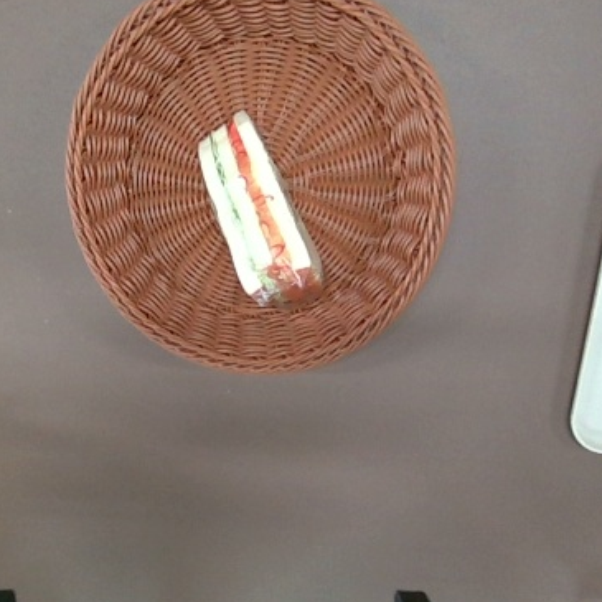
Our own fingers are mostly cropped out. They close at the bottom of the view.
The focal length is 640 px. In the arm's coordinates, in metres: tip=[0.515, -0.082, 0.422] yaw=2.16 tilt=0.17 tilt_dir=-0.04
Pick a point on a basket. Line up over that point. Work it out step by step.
Basket: at (337, 86)
Where the gripper would land: (288, 314)
Gap right in the image ≈ 0.037 m
Gap up in the image ≈ 0.180 m
Image right, in the arm's axes = (cos(yaw), sin(yaw)) = (cos(2.16), sin(2.16)) = (-0.556, 0.831)
Image up, in the arm's axes = (-sin(yaw), cos(yaw)) = (-0.831, -0.556)
Move = gap right × image right + gap up × image up = 0.037 × (-0.556, 0.831) + 0.180 × (-0.831, -0.556) = (-0.170, -0.069) m
New position = tip + move = (0.515, -0.082) + (-0.170, -0.069) = (0.345, -0.151) m
Distance to move = √((-0.170)² + (-0.069)²) = 0.183 m
Already lined up (within 0.02 m)? 0.183 ≥ 0.02, so no
